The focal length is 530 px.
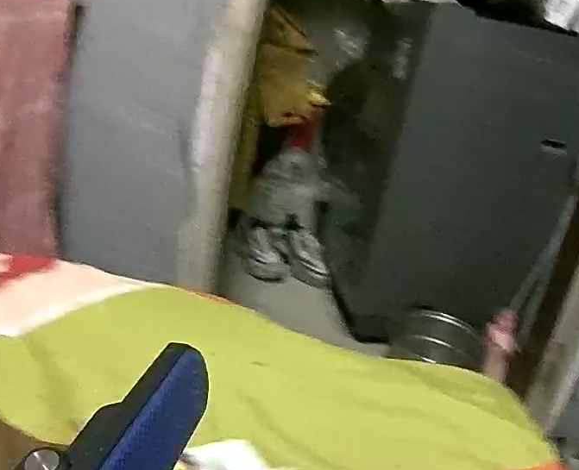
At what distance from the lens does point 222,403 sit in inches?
13.27

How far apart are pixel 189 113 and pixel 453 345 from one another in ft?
2.547

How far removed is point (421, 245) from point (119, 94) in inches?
30.43

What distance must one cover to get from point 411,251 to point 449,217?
0.119m

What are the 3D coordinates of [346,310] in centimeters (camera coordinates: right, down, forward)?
(14.5, 19.5, 136.8)

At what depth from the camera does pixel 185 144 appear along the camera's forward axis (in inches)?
29.71

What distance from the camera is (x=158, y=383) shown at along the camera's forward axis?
102 millimetres

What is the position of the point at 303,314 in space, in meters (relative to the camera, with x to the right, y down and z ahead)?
(0.033, 0.213, 1.426)

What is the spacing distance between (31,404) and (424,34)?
1004 mm

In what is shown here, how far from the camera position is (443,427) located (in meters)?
0.319

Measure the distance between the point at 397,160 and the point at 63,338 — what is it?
89.9 cm

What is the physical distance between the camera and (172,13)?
68.0 centimetres

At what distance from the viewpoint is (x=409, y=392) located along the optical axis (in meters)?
0.355

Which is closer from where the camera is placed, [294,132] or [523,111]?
[523,111]

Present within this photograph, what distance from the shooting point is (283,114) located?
5.482ft

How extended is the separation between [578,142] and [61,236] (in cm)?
114.0

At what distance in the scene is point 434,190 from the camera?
3.796 ft

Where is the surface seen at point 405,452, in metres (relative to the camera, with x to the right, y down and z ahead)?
(0.066, 0.137, 0.306)

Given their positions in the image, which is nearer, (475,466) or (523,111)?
(475,466)

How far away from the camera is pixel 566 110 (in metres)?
1.102

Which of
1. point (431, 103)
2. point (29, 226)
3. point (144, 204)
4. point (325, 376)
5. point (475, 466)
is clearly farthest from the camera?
point (431, 103)

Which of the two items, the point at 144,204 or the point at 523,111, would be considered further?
the point at 523,111

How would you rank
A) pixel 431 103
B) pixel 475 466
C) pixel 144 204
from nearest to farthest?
pixel 475 466
pixel 144 204
pixel 431 103
